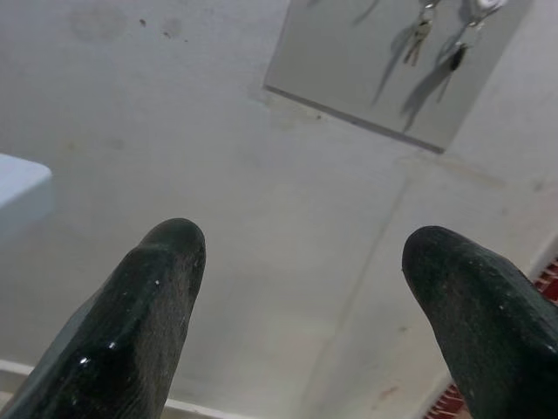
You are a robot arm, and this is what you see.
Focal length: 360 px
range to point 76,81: 51.0 cm.
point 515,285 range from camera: 6.8 cm.
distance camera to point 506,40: 47.0 cm.
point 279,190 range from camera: 58.0 cm.
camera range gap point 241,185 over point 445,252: 49.3 cm.
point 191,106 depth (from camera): 52.2 cm.
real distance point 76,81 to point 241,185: 28.6 cm.
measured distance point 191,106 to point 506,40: 44.4 cm.
